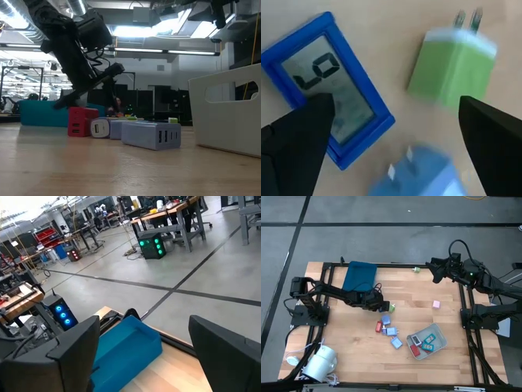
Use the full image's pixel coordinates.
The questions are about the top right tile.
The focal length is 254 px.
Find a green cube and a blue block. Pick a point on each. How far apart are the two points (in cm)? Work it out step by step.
Green cube: at (454, 71), depth ≈ 12.2 cm
Blue block: at (325, 86), depth ≈ 10.6 cm
Difference across the image ≈ 6.0 cm
Depth difference = 12.2 - 10.6 = 1.6 cm
Total distance = √(difference across the image² + depth difference²) = √(6.0² + 1.6²) = 6.2 cm
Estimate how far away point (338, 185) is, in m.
0.117
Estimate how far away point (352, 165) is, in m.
0.120
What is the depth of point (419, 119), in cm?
13.5
